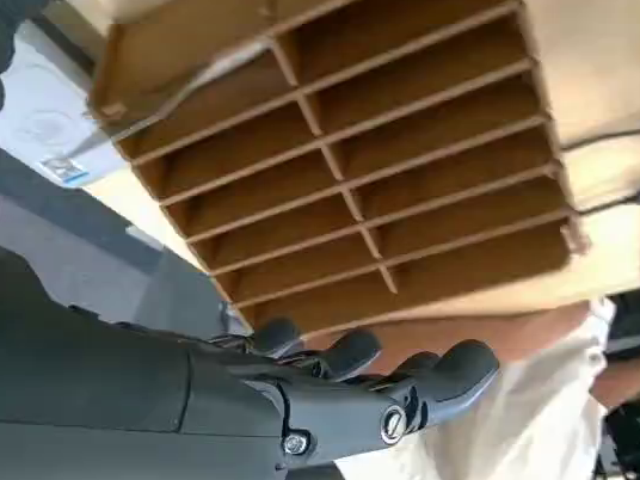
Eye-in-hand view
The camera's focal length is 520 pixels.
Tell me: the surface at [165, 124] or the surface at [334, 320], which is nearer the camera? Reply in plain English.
That's the surface at [165, 124].
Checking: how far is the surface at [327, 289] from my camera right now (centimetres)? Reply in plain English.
34.5 centimeters from the camera.
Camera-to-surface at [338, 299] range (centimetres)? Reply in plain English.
The camera is 33.8 centimeters from the surface at [338, 299].
